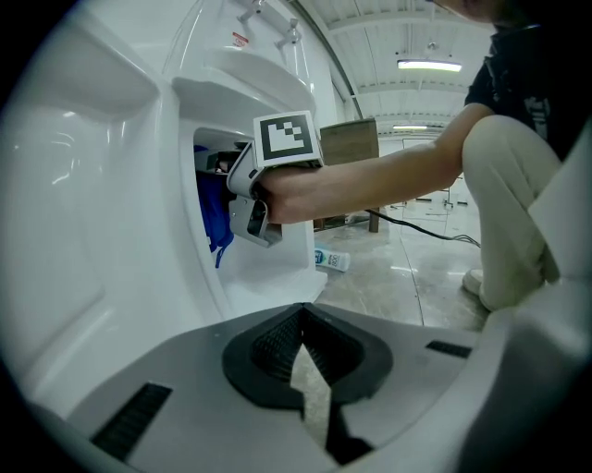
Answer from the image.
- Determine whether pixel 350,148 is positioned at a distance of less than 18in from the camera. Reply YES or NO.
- NO
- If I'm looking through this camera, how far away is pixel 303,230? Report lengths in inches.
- 13.6in
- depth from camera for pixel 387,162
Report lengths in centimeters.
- 12.5cm
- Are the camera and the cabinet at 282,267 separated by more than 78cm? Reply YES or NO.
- NO
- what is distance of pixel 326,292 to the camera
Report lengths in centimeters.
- 37.1cm
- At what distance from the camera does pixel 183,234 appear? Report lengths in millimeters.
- 118mm
